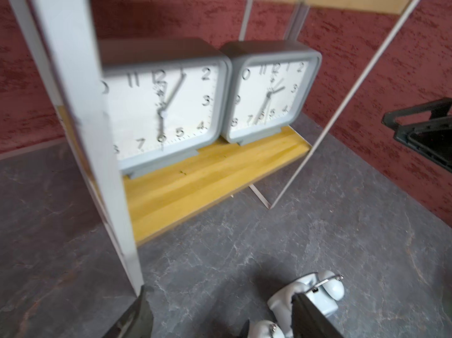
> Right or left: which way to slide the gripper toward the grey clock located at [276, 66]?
right
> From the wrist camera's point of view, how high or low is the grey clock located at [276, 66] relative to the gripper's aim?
3.7 inches up
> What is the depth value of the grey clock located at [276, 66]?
9.8 inches
